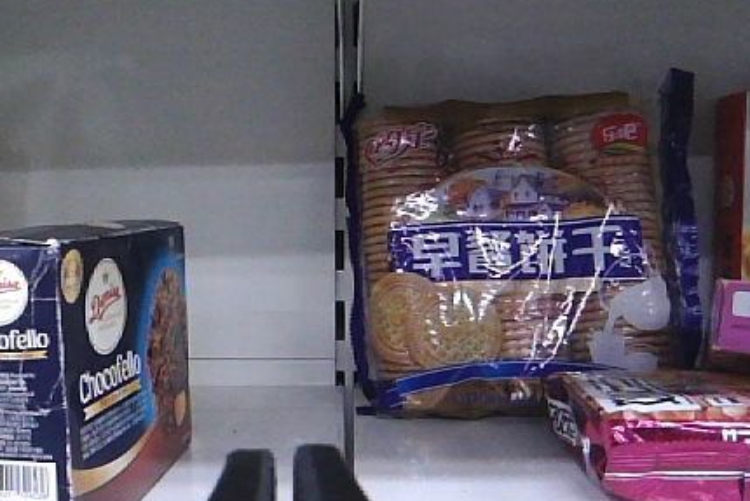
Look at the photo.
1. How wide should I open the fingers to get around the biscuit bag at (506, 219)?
To fit around the biscuit bag at (506, 219), the fingers should spread 17.3 centimeters.
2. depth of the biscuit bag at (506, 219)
The z-distance from the camera to the biscuit bag at (506, 219) is 48.8 centimeters.
